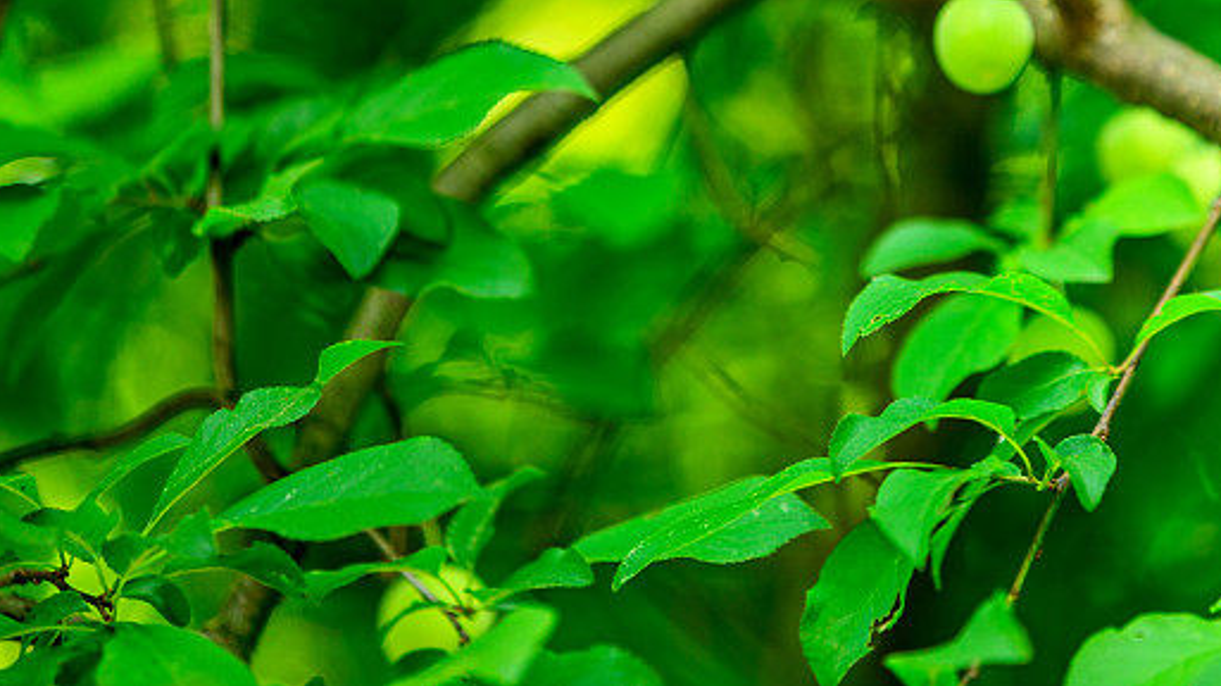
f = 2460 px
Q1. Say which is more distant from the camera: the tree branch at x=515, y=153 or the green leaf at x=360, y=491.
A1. the tree branch

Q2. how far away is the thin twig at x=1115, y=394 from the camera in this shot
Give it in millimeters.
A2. ~612 millimeters

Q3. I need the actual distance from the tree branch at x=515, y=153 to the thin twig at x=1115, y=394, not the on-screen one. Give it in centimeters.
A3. ~27 centimeters

